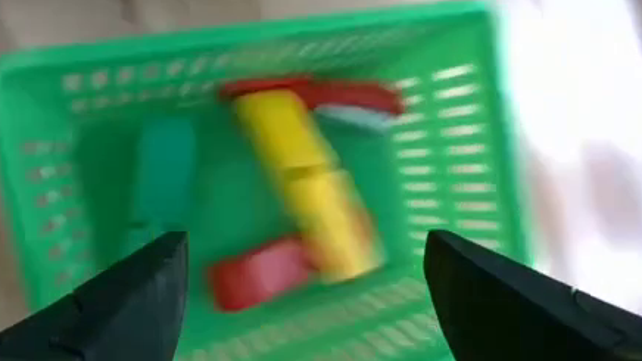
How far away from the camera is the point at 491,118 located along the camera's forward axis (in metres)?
0.175

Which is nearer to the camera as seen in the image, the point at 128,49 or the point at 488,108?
the point at 128,49

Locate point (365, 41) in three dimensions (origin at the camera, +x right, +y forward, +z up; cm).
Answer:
(1.4, 15.9, 4.6)

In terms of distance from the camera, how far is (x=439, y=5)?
153 millimetres

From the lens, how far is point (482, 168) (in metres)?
0.183

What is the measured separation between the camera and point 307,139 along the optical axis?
0.558 feet

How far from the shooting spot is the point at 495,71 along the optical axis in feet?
0.551

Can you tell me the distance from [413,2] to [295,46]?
0.324 feet

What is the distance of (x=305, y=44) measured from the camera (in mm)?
145

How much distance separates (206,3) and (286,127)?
6.0 cm

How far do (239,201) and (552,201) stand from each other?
0.180 meters

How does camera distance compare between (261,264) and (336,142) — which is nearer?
(261,264)

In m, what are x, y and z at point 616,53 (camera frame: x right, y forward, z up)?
(0.164, 0.282, 0.071)

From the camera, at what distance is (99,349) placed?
0.196ft

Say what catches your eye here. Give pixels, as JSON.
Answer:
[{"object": "green plastic mesh basket", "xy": [41, 123]}]

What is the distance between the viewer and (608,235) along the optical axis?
295mm

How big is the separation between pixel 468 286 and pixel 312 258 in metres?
0.106

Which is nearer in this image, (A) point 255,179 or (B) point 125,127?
(B) point 125,127
